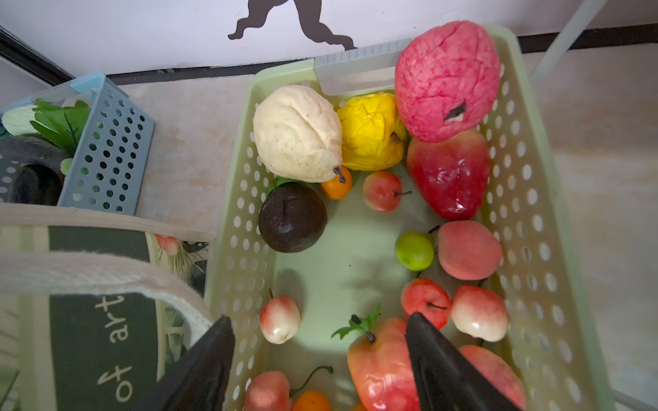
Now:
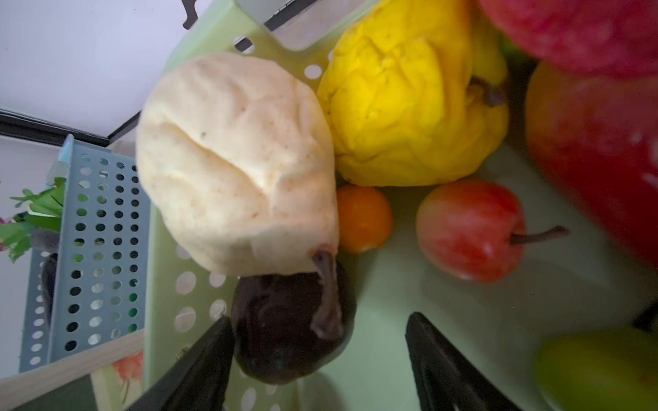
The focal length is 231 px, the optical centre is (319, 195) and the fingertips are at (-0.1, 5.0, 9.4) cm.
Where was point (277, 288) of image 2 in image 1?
[299, 195]
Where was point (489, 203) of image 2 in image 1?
[392, 178]
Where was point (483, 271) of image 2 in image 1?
[386, 203]
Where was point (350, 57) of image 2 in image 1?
[355, 109]
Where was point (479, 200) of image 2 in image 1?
[389, 177]
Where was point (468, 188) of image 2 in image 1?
[385, 172]
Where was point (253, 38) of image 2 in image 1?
[311, 83]
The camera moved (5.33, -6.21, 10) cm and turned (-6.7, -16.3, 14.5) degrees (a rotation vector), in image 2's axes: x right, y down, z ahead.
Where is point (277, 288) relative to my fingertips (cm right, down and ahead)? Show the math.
In image 1: (299, 195)
Lens distortion: small
Without the rotation = (299, 195) rotated by (6.7, 16.3, -14.5) degrees = (362, 164)
Shift in y = 164 − 288 = -124 px
Pixels from centre = 164 − 195 = -31 px
Depth = (focal length × move down − pixels from centre × move ahead) ÷ shift = (231 × (-6.21) − (-31) × 10) ÷ (-124) = (-1434.51 − (-310)) ÷ (-124) = -1124.51 ÷ (-124) = 9.1 cm
Right of the camera ≈ -1.7 cm
Down from the camera ≈ 3.4 cm
From the fingertips = (right, down, depth) − fingertips = (-1.7, 3.4, 9.1) − (-0.1, 5.0, 9.4) = (-1.6, -1.6, -0.3) cm
Would closing now pinch that exact spot? maybe
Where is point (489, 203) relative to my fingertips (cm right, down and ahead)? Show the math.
In image 1: (392, 178)
Lens distortion: small
Without the rotation = (392, 178) rotated by (6.7, 16.3, -14.5) degrees = (464, 116)
Shift in y = 116 − 203 = -87 px
Pixels from centre = 116 − 195 = -79 px
Depth = (focal length × move down − pixels from centre × move ahead) ÷ shift = (231 × (-6.21) − (-79) × 10) ÷ (-87) = (-1434.51 − (-790)) ÷ (-87) = -644.51 ÷ (-87) = 7.4 cm
Right of the camera = (x − centre x) × depth ÷ focal length = (489 − 319) × 7.4 ÷ 231 = 5.4 cm
Down from the camera = (y − centre y) × depth ÷ focal length = (203 − 195) × 7.4 ÷ 231 = 0.3 cm
From the fingertips = (right, down, depth) − fingertips = (5.4, 0.3, 7.4) − (-0.1, 5.0, 9.4) = (5.5, -4.7, -2.0) cm
Would closing now pinch that exact spot? no
